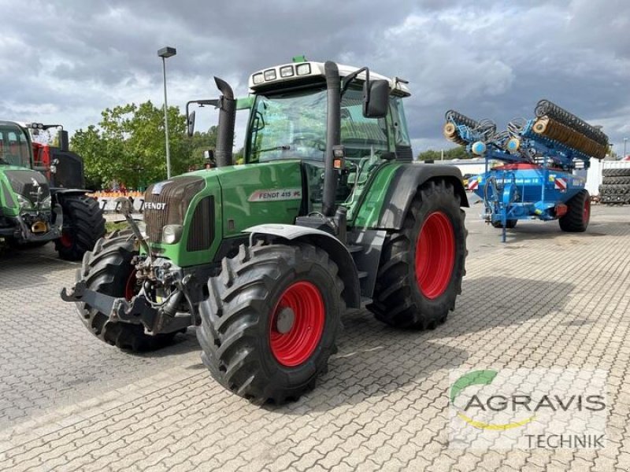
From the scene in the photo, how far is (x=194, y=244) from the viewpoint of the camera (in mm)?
3582

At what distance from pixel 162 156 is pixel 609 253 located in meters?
24.6

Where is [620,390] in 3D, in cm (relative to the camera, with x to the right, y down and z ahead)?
(223, 113, 346)

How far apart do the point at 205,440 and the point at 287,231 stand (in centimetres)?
139

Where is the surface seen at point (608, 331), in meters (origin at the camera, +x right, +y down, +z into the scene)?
(2.94, 0.96, 4.76)

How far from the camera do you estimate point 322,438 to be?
2.82 metres

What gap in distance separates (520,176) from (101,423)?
38.4ft

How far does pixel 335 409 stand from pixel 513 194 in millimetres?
10359

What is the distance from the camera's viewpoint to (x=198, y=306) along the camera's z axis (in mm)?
3527

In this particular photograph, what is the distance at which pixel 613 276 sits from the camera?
24.4 feet

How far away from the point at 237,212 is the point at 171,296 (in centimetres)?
83

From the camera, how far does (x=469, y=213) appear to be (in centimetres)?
2119

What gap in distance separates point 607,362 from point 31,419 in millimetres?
4394

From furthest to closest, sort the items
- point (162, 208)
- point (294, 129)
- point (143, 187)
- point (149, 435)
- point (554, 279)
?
1. point (143, 187)
2. point (554, 279)
3. point (294, 129)
4. point (162, 208)
5. point (149, 435)

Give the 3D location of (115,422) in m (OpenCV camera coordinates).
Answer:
(-1.29, 1.20, 3.06)

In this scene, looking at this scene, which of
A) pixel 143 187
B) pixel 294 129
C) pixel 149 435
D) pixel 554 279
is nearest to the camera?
pixel 149 435

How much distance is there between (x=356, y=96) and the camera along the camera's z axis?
4.51 metres

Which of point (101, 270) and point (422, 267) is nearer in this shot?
point (101, 270)

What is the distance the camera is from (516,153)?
1209cm

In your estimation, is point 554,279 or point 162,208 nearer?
point 162,208

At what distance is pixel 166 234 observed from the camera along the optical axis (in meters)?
3.58

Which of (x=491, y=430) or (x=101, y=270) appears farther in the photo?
(x=101, y=270)

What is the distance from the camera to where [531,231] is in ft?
45.7
